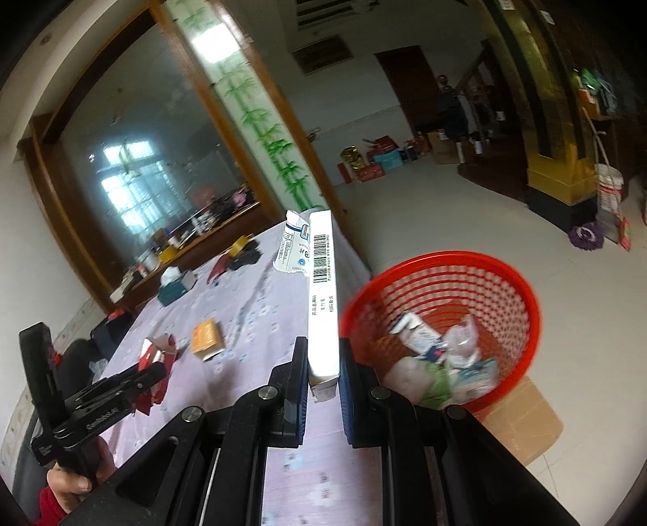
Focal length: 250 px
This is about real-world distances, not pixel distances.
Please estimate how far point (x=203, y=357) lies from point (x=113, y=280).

1.501 m

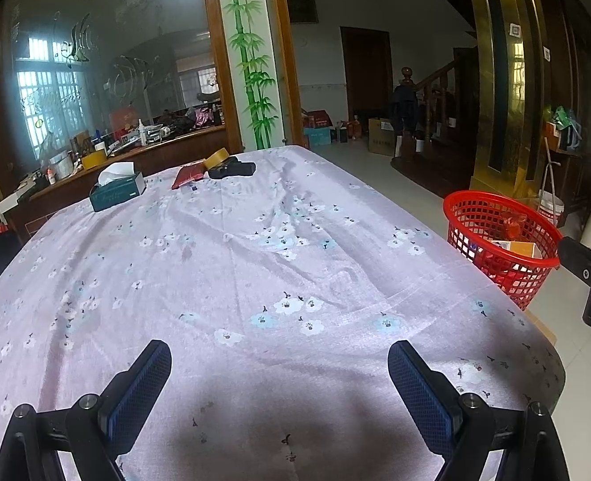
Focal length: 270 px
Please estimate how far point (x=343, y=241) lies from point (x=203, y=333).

0.199 m

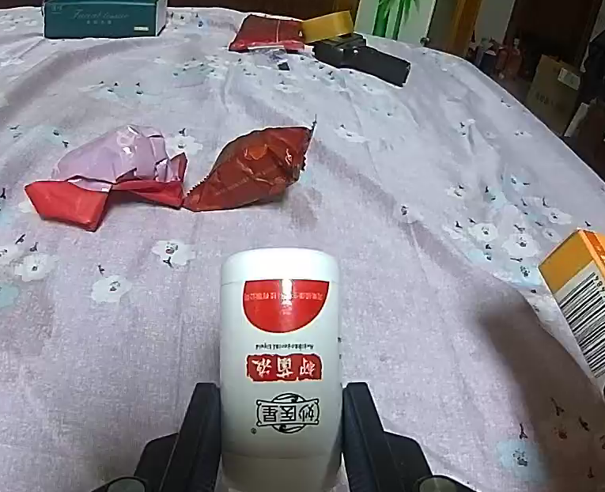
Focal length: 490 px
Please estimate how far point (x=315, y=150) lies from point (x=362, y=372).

0.197 m

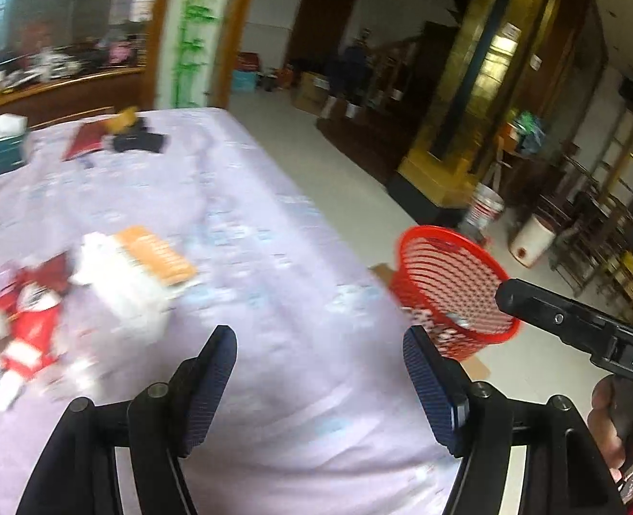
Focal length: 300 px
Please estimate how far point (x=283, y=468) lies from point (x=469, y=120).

1.986 m

